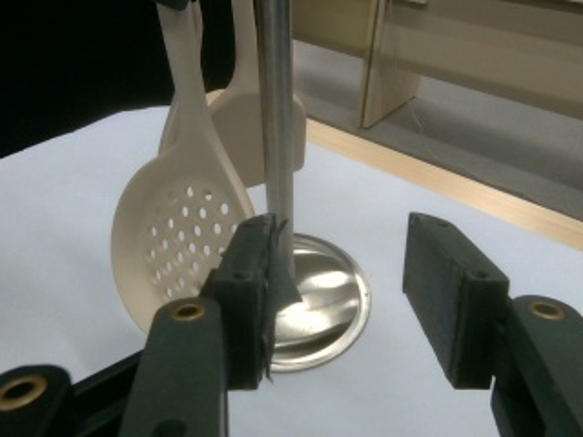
larger camera distance the spoon bowl at column 168, row 246 or the surface at column 418, row 70: The surface at column 418, row 70
depth separation the pole at column 277, row 110 to the surface at column 88, row 274: 125 millimeters
nearer the camera, the surface at column 212, row 199 or the surface at column 571, row 106: The surface at column 212, row 199
point-to-point distance the spoon bowl at column 168, row 246–the surface at column 474, row 288: 170 millimeters
